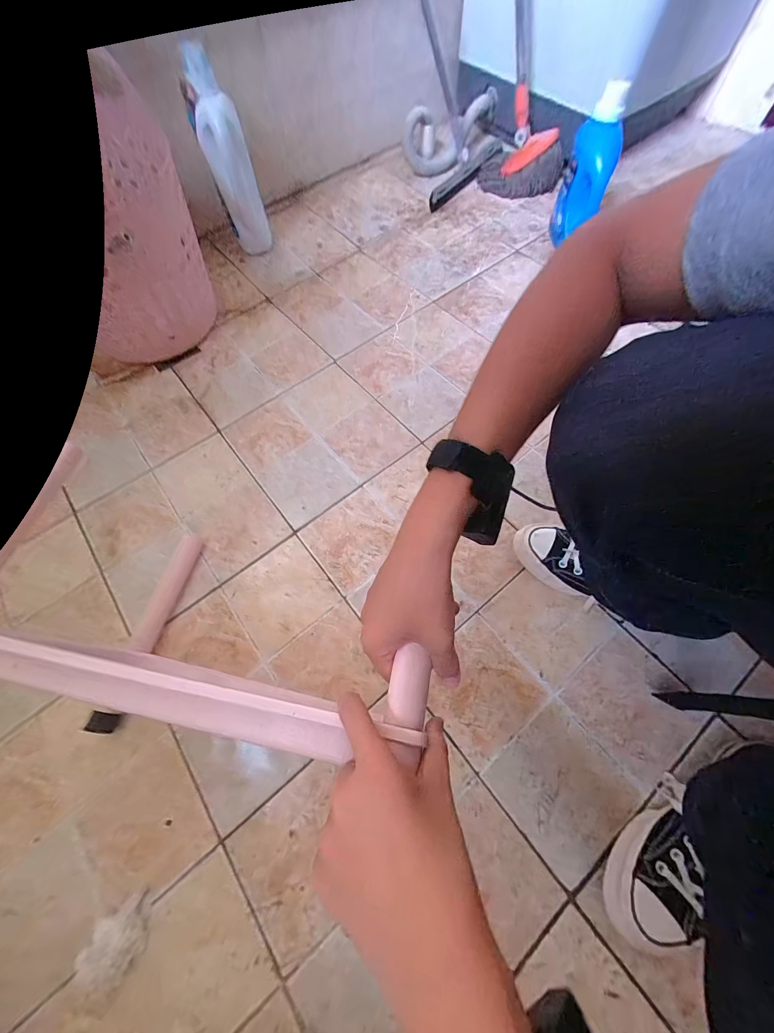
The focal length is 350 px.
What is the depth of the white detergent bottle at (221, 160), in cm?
81.7
